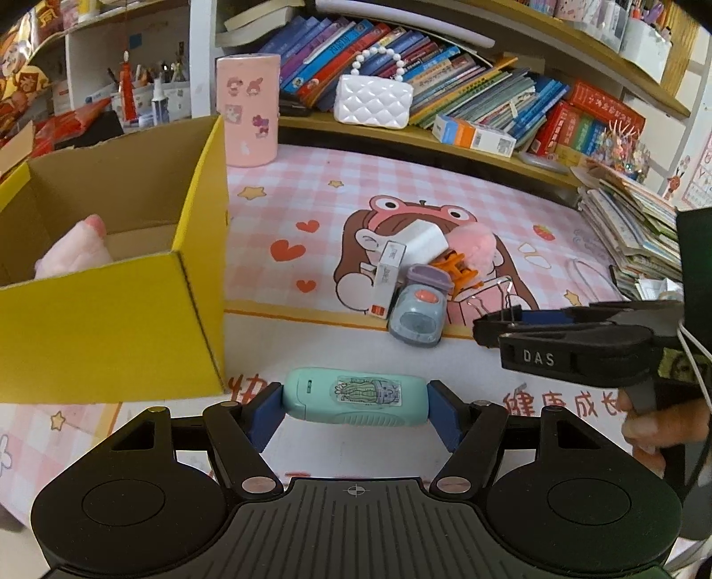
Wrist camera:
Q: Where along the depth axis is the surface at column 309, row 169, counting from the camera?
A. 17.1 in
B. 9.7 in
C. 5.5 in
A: A
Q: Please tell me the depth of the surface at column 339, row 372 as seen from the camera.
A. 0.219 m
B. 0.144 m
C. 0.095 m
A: B
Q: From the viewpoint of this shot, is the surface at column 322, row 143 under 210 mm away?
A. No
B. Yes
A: A
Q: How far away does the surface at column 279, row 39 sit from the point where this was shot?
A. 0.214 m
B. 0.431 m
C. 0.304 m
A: B
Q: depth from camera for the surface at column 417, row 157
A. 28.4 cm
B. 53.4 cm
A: B
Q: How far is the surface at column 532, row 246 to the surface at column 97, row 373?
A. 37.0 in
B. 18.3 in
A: B
